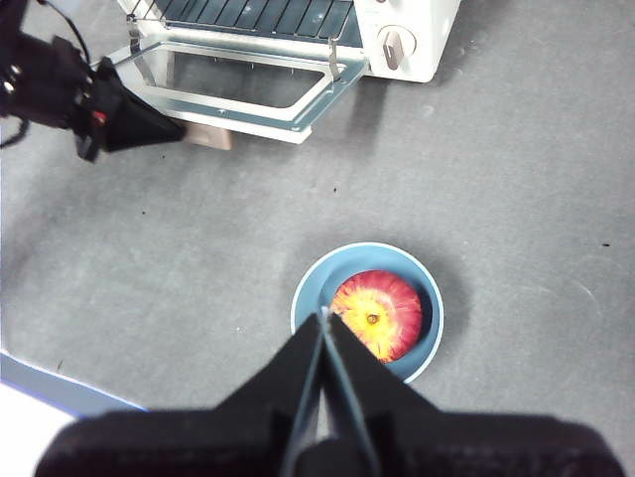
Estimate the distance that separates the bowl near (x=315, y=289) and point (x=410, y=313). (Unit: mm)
~87 mm
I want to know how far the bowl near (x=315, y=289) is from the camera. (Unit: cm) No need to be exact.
~39 cm
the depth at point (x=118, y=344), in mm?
~450 mm
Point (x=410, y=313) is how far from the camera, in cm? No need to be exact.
~34 cm
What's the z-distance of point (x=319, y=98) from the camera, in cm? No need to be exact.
~41 cm
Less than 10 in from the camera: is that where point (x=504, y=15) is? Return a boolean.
false
